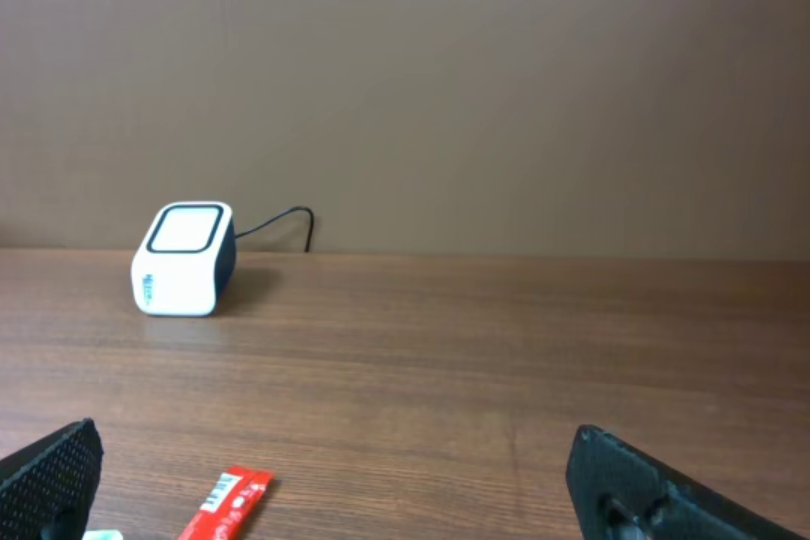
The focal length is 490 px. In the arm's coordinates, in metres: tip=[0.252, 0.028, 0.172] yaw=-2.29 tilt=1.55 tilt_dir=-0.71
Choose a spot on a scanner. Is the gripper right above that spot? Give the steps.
Scanner: at (185, 261)
Going straight down, the gripper lands: below the picture
Error right in the picture ≈ -0.161 m
Error up in the picture ≈ 0.376 m
Picture right, in the arm's axes = (cos(yaw), sin(yaw)) = (cos(-2.29), sin(-2.29)) = (-0.659, -0.752)
Picture up, in the arm's axes = (-sin(yaw), cos(yaw)) = (0.752, -0.659)
Move = error right · picture right + error up · picture up = -0.161 · (-0.659, -0.752) + 0.376 · (0.752, -0.659) = (0.389, -0.127) m
New position = tip + move = (0.252, 0.028) + (0.389, -0.127) = (0.641, -0.099) m
Length of the move = √(0.389² + (-0.127)²) = 0.409 m
Lined up (within 0.02 m)? 0.409 ≥ 0.02, so no
